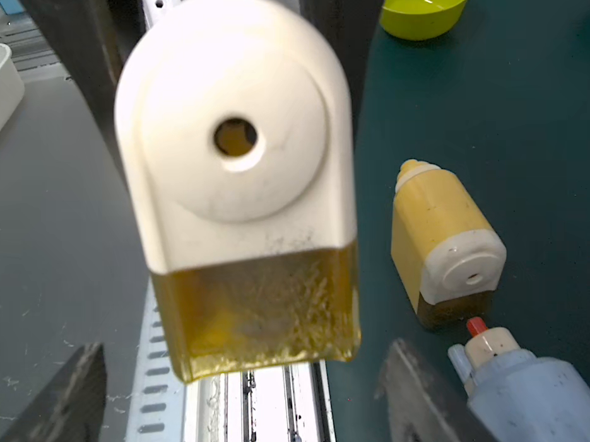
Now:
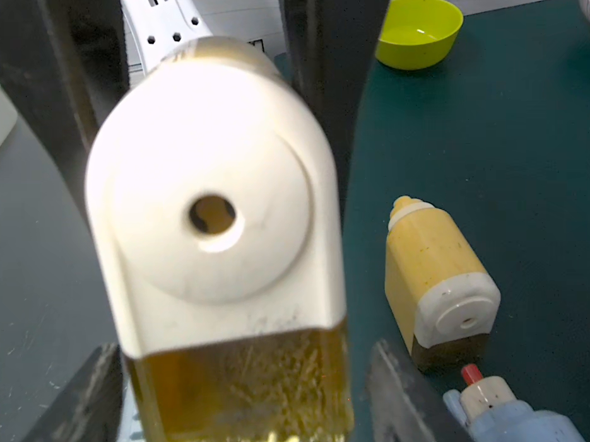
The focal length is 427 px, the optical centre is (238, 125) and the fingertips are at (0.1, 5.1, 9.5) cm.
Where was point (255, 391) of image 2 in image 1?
[269, 313]
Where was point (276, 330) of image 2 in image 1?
[291, 250]
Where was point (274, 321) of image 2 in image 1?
[290, 241]
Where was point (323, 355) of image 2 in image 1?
[333, 281]
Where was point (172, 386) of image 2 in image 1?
[194, 302]
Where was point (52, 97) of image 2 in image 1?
[80, 29]
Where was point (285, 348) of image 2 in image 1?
[296, 276]
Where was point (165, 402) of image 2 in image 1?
[187, 317]
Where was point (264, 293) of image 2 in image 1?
[281, 214]
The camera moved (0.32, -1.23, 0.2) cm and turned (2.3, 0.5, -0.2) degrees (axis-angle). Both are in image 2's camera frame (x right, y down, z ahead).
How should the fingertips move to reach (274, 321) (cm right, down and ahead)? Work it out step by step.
Match in image 1: (290, 241)
Lens distortion: small, but non-square pixels can throw off triangulation
Depth by eye ≈ 8.0 cm
Right of the camera ≈ 0.7 cm
Down from the camera ≈ 3.4 cm
Offset = (right, down, depth) − fingertips = (0.7, 3.4, 8.0) − (0.1, 5.1, 9.5) = (0.6, -1.7, -1.5) cm
Between the fingers? no
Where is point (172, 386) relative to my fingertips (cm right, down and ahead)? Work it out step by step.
Match in image 1: (194, 302)
Lens distortion: small
Corrected for the turn = (194, 302) rotated by (-2.3, -0.5, 0.2) degrees = (189, 322)
Shift in y = 322 − 386 = -64 px
Pixels from centre = 322 − 125 = 197 px
Depth = (focal length × move down − pixels from centre × move ahead) / shift = (427 × (-1.23) − 197 × 0.2) / (-64) = (-525.21 − 39.4) / (-64) = -564.61 / (-64) = 8.8 cm
Right of the camera ≈ -1.4 cm
Down from the camera ≈ 5.0 cm
Offset = (right, down, depth) − fingertips = (-1.4, 5.0, 8.8) − (0.1, 5.1, 9.5) = (-1.5, -0.1, -0.7) cm
Between the fingers? yes
